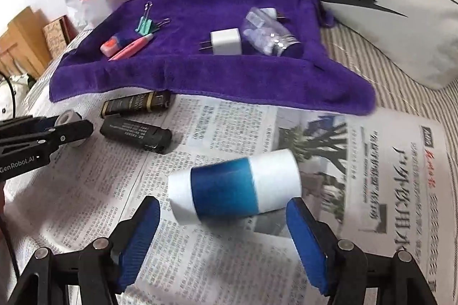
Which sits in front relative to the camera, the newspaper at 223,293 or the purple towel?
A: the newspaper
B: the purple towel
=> A
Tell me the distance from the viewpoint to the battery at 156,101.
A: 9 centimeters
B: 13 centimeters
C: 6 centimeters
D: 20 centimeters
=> D
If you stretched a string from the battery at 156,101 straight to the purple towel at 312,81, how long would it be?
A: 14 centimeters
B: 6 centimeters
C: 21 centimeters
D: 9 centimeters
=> A
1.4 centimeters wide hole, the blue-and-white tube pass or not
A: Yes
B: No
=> B
